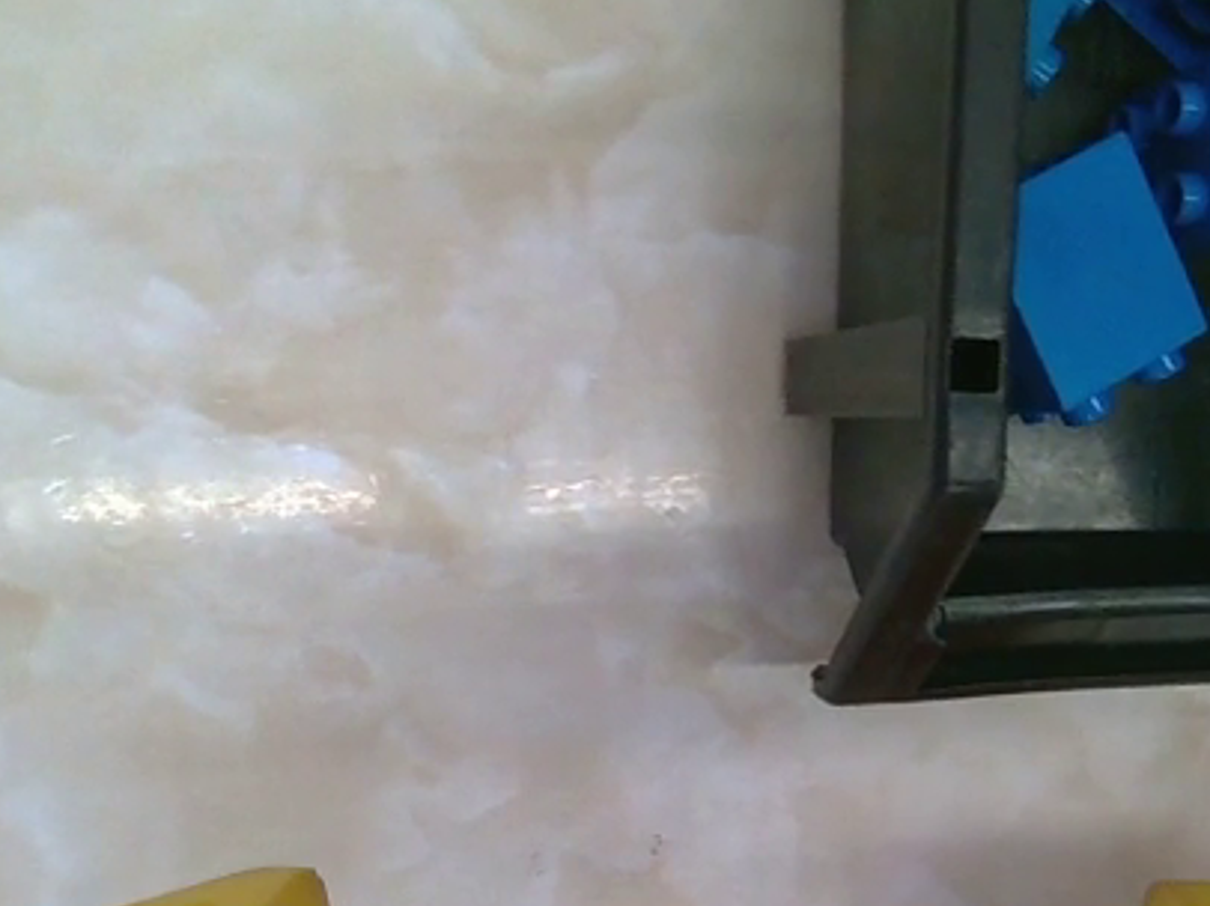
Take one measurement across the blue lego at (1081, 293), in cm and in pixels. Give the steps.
Actual size ≈ 3.8 cm
Endpoints: (1034, 181), (1120, 384)
Size in the image = √((1120 - 1034)² + (384 - 181)²) = 220 px
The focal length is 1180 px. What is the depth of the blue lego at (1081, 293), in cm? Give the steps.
Distance from the camera = focal length · actual size / size in the image = 1180 · 3.8 / 220 = 20.4 cm
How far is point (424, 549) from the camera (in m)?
0.212
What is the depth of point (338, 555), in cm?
20.9
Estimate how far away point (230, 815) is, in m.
0.208
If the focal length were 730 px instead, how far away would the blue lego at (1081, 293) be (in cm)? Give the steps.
Distance from the camera = focal length · actual size / size in the image = 730 · 3.8 / 220 = 12.6 cm
